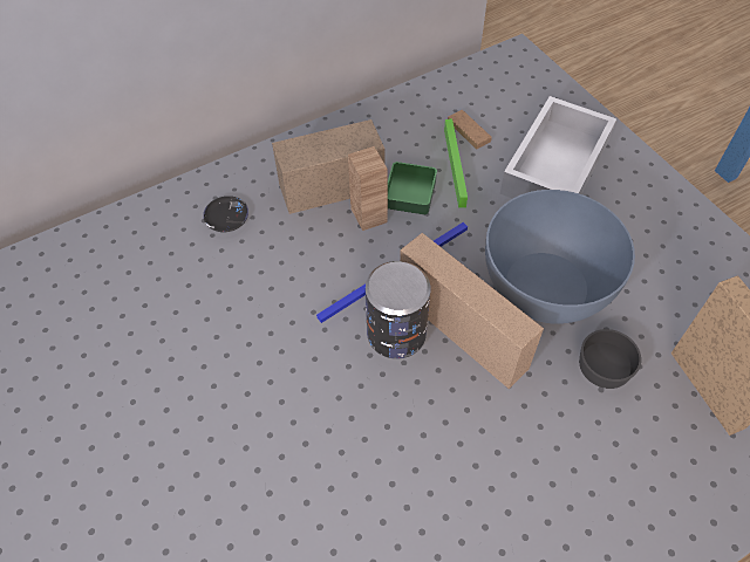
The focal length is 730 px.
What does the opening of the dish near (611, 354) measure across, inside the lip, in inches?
~2.6 inches

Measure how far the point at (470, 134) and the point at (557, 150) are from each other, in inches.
~5.1 inches

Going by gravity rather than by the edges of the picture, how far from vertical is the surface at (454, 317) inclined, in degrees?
~0°

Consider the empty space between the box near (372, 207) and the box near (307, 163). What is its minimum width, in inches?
~0.6 inches

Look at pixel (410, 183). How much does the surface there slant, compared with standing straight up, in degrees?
~90°

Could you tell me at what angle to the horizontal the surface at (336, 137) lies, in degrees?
~0°

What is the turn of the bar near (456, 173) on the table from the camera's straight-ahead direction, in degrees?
~4°

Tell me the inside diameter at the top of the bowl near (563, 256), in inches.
~6.7 inches

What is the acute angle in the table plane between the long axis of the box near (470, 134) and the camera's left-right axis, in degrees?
~56°

